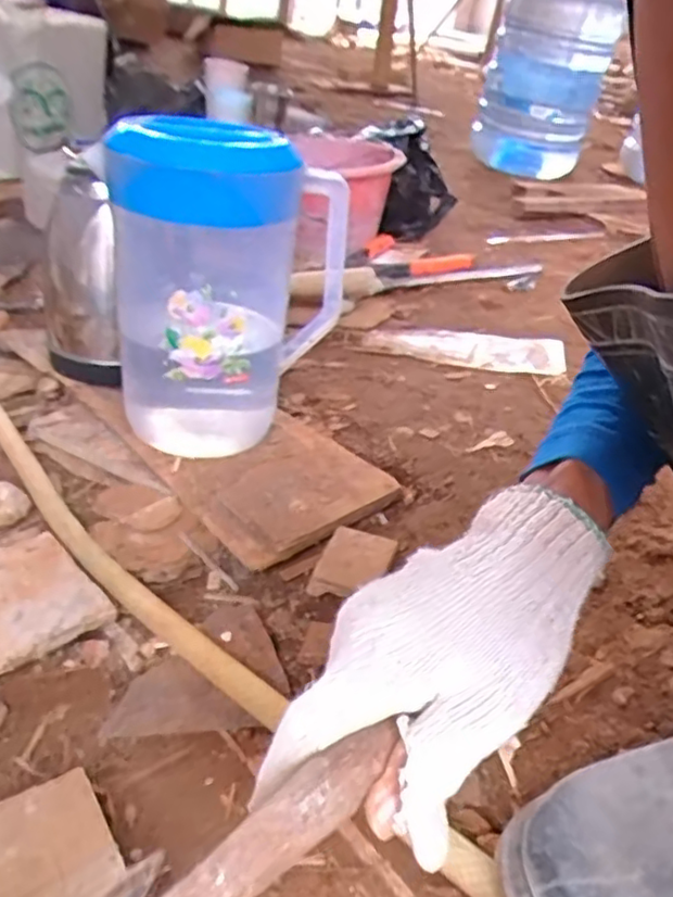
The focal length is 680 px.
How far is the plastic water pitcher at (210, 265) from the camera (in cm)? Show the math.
Endpoints: (220, 120), (220, 458)
True size: about 29.9 cm
Size in the image = 458 - 120 = 338 px
Depth = focal length * true size / size in the image = 680 * 29.9 / 338 = 60.2 cm
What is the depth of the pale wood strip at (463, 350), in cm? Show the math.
Endpoints: (360, 342), (565, 359)
True size: about 25.4 cm
Size in the image = sqrt((565 - 360)^2 + (359 - 342)^2) = 206 px
Depth = focal length * true size / size in the image = 680 * 25.4 / 206 = 83.8 cm
